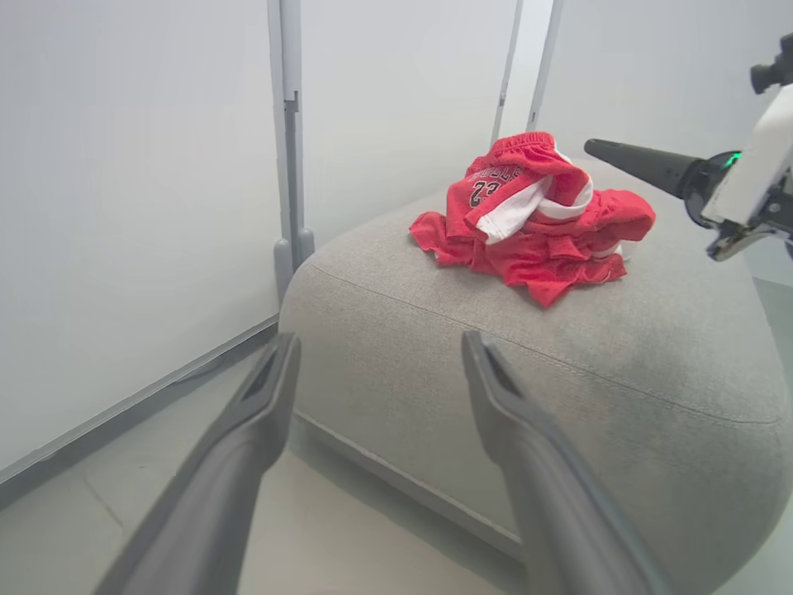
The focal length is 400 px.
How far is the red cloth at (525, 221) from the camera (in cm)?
43.6
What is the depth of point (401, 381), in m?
0.443
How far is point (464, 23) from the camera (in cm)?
111.9
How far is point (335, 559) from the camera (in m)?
0.530
